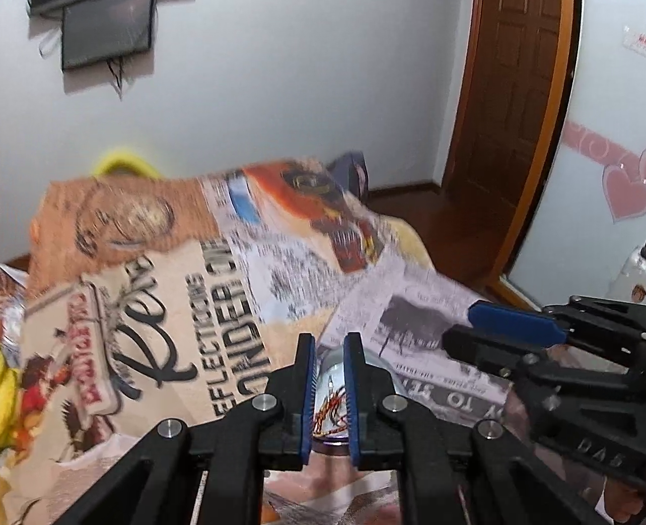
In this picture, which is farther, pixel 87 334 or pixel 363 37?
pixel 363 37

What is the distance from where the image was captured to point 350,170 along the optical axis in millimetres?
1496

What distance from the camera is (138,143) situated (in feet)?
3.644

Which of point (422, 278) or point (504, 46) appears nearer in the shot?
point (422, 278)

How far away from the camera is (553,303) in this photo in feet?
3.386

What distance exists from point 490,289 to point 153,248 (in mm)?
1374

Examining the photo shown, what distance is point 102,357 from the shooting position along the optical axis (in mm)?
263

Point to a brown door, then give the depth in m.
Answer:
(513, 107), 1.446 m

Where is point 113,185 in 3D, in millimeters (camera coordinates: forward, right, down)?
(549, -461, -168)

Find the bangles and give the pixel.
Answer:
(330, 409)

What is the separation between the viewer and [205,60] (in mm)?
1054

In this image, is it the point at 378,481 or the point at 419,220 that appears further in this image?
the point at 419,220

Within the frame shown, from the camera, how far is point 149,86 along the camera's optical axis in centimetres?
99.7

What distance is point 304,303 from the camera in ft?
1.264

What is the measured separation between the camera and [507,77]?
55.09 inches

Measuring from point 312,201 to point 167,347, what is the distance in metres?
0.510

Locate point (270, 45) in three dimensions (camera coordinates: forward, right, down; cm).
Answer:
(115.1, -24.7, -99.2)

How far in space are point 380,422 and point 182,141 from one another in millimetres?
1444

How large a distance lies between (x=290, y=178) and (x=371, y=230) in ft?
1.008
